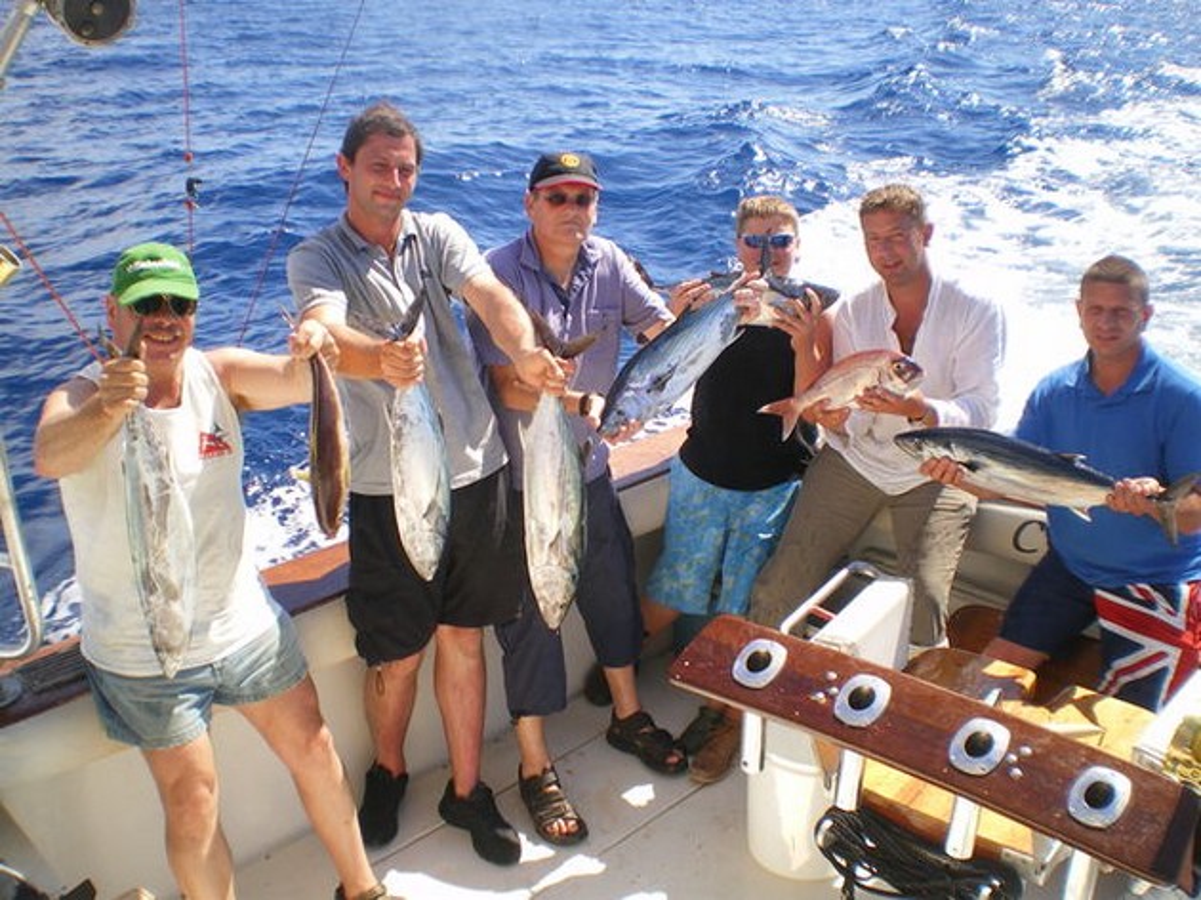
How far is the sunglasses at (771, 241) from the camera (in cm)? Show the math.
Edges: (742, 241), (794, 238)
True size ~ 12.9 cm
Size in the image = sqrt((794 - 742)**2 + (241 - 238)**2) = 52 px
Focal length ~ 1250 px
Distance from the camera = focal length * true size / size in the image = 1250 * 12.9 / 52 = 310.1 cm
